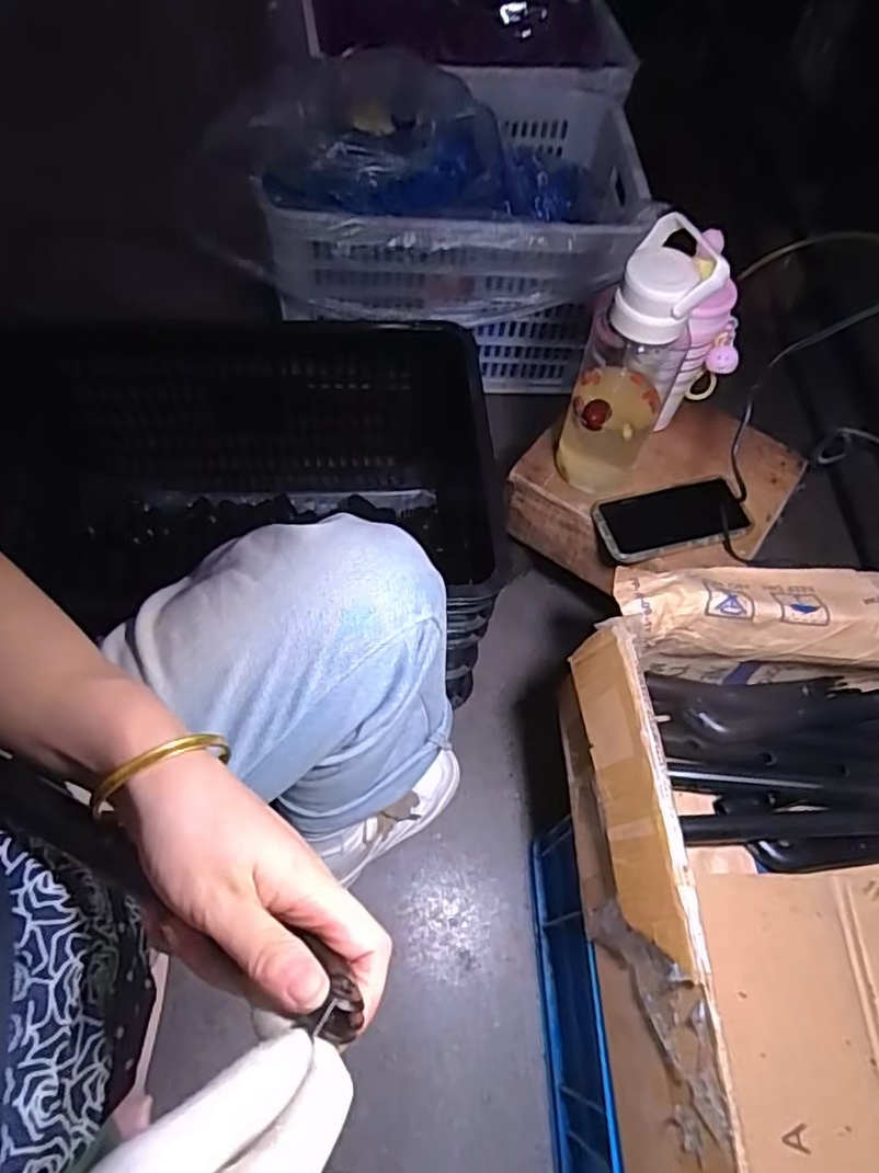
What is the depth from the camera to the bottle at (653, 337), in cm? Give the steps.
Edges: (697, 228), (568, 485)
True size across the view: about 28.2 cm
Apparent size = sqrt((697 - 568)^2 + (485 - 228)^2) = 288 px
Focal length: about 710 px
Depth = focal length * true size / apparent size = 710 * 28.2 / 288 = 69.5 cm
